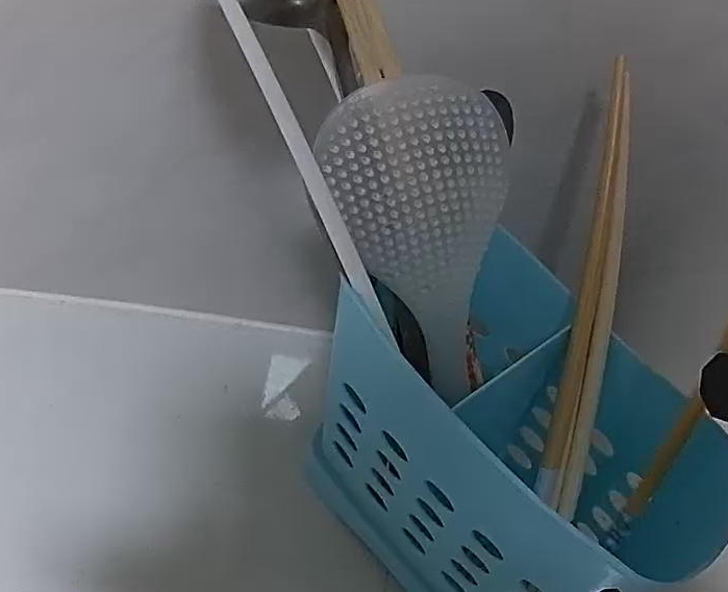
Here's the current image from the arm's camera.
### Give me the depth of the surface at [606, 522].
Maybe 258 mm.

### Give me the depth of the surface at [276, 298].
Maybe 363 mm.

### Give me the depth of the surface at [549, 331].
Maybe 255 mm.

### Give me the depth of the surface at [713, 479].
Maybe 203 mm.

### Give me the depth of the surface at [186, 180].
Maybe 308 mm.

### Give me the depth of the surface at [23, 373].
Maybe 326 mm.

